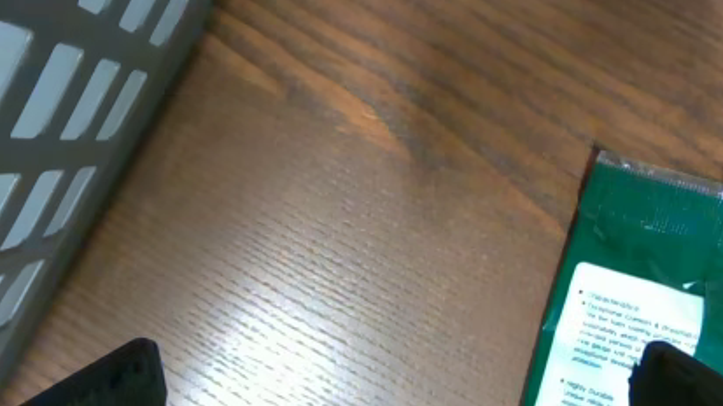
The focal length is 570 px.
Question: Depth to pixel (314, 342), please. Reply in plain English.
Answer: 23.9 cm.

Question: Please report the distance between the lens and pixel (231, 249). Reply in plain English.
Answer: Its depth is about 24.2 cm.

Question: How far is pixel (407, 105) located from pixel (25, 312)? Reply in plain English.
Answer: About 16.4 cm apart.

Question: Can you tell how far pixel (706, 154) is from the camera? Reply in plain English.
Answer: The depth is 22.1 cm.

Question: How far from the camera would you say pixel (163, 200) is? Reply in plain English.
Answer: Somewhere near 24.4 cm.

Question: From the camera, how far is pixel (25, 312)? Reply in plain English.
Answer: Somewhere near 21.6 cm.

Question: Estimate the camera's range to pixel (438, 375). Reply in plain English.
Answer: Around 23.4 cm.

